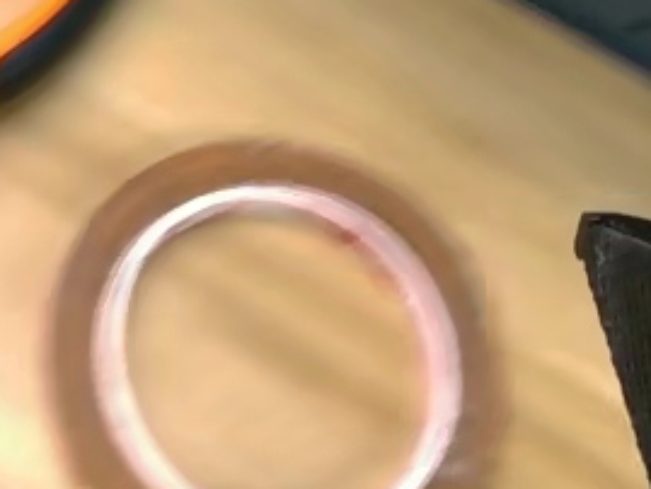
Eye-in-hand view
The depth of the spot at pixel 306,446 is 22.3 centimeters.
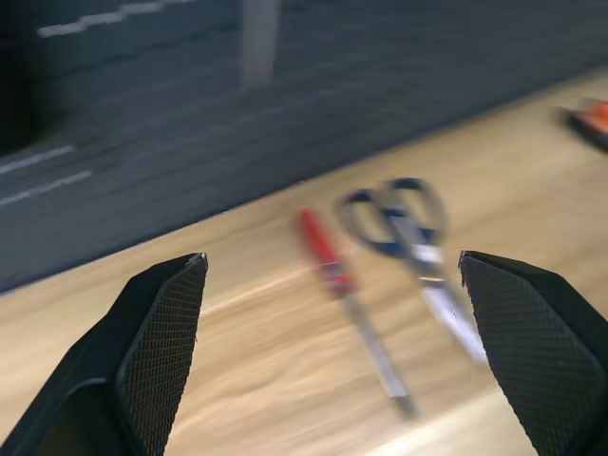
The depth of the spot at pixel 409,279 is 28.8 centimeters.
